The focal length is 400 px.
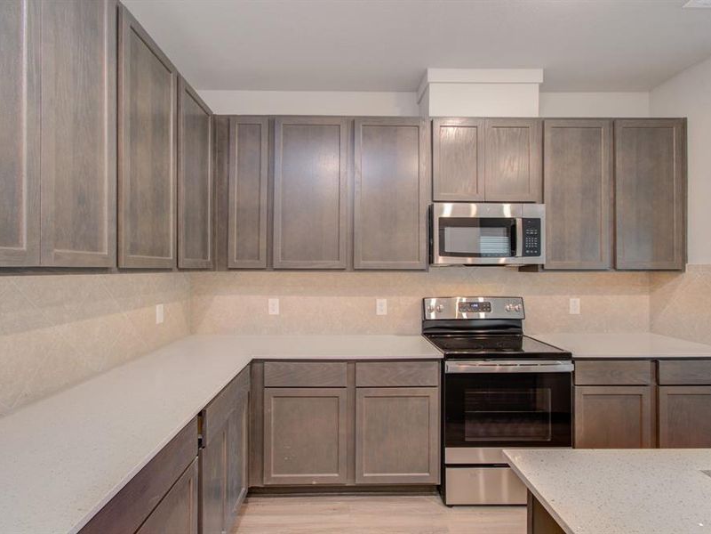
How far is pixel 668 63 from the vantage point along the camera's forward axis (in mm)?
2517

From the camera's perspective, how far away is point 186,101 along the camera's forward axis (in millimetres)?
2084

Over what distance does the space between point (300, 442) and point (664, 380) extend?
6.92ft

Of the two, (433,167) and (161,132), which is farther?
(433,167)

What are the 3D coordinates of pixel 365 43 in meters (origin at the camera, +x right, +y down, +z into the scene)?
(0.06, -1.26, 2.25)

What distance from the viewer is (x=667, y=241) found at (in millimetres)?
2594

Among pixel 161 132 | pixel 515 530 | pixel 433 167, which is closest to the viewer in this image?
pixel 161 132

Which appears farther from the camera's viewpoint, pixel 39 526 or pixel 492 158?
pixel 492 158

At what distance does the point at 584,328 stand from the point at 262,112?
2.81 meters

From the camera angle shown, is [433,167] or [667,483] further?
[433,167]

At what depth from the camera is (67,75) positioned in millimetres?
1161

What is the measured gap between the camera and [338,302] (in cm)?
287

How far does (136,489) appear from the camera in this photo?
1.03 meters

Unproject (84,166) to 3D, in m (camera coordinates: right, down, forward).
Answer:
(-0.84, -0.31, 1.24)

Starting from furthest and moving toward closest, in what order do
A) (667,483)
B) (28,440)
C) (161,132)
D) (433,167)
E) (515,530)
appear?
(433,167)
(515,530)
(161,132)
(28,440)
(667,483)

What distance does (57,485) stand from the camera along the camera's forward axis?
0.91 metres

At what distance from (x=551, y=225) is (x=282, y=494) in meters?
2.36

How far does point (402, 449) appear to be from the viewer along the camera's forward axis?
2300 mm

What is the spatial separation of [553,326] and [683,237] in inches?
38.4

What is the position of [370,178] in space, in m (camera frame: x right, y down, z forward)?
(0.09, -0.57, 2.56)

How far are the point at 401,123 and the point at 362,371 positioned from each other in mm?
1558

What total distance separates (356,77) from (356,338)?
1.76 meters

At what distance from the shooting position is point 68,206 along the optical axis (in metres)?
1.17
